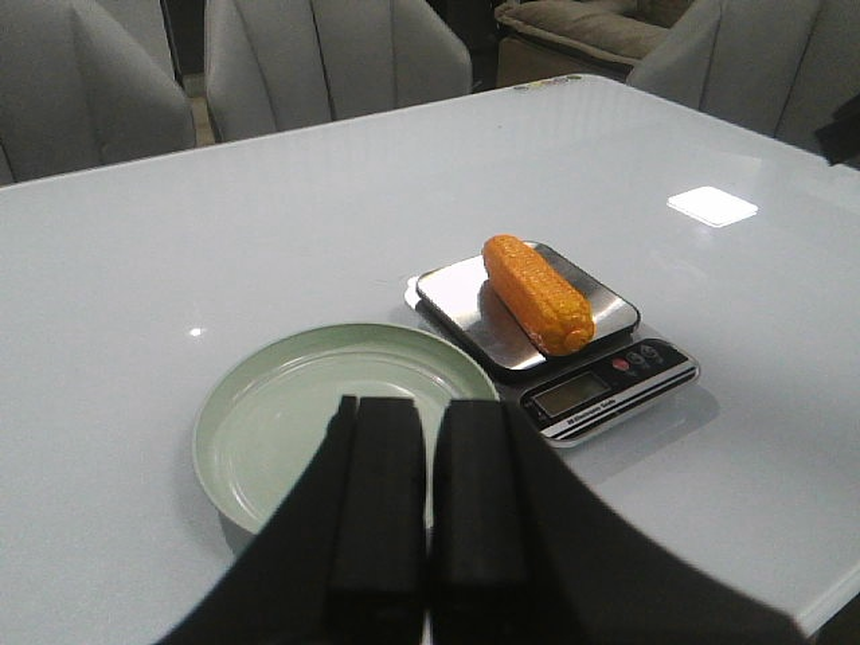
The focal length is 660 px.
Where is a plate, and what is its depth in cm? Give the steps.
Pixel: (264, 417)
Edges: (195, 463), (472, 359)
Size in pixels = sqrt((472 - 195)**2 + (463 - 359)**2) = 296 px
Physical size ~ 19.4 cm
Distance = focal length * physical size / size in pixels = 660 * 19.4 / 296 = 43.3 cm
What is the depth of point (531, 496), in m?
0.083
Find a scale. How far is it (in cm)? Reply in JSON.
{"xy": [574, 395], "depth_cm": 45.3}
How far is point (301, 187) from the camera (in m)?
0.767
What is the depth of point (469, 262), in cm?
56.4
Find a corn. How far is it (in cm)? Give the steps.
Pixel: (544, 303)
Edges: (513, 315), (557, 271)
Size in pixels = sqrt((557 - 513)**2 + (315 - 271)**2) = 62 px
Physical size ~ 4.5 cm
Distance = focal length * physical size / size in pixels = 660 * 4.5 / 62 = 47.9 cm
